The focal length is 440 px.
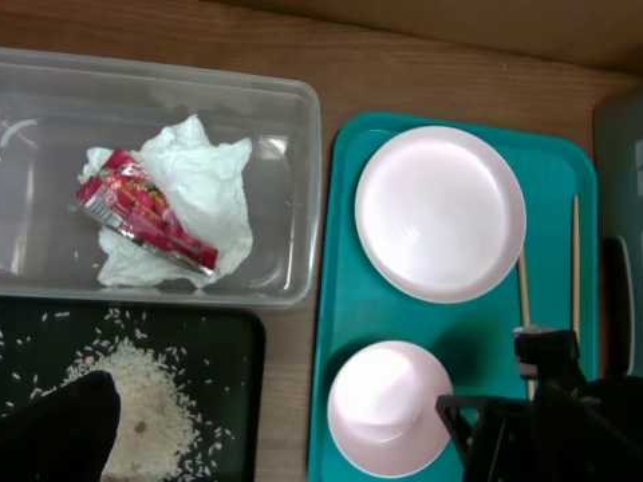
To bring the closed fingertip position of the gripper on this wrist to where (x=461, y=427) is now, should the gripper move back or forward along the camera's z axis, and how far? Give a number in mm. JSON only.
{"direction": "forward", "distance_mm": 279}

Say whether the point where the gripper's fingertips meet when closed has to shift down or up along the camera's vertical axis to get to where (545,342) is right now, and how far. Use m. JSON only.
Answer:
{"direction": "down", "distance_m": 0.043}

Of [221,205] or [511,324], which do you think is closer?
[221,205]

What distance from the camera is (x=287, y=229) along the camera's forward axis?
0.446m

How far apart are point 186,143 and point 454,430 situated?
0.357 meters

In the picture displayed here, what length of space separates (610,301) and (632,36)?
0.294 meters

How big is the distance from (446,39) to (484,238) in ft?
0.771

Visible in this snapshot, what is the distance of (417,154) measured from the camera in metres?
0.473

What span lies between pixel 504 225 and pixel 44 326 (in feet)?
1.552

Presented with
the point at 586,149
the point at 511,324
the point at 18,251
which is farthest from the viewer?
the point at 586,149

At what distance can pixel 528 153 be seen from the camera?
49.6 centimetres

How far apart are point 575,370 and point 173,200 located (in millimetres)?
367

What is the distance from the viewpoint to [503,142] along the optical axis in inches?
19.29

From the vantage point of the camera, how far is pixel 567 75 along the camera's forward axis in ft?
1.710

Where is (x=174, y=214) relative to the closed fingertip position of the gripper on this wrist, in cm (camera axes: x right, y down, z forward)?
(-13.3, -5.8, 30.1)

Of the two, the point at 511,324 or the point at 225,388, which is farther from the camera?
the point at 511,324

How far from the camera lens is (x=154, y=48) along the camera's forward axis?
0.458 m

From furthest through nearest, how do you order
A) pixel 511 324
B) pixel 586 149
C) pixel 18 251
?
1. pixel 586 149
2. pixel 511 324
3. pixel 18 251

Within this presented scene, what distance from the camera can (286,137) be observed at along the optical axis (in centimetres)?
45.3

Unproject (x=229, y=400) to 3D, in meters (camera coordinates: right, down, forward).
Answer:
(-0.088, 0.154, 0.418)

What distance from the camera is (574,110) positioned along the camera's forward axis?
51.6cm

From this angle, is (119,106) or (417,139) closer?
(119,106)

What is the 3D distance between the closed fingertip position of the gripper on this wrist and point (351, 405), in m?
0.352

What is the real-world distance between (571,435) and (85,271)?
43.0cm

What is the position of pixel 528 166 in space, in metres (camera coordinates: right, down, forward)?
(0.237, -0.085, 0.494)

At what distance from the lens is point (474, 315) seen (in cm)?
46.3

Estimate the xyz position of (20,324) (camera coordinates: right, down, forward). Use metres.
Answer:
(-0.277, 0.077, 0.402)
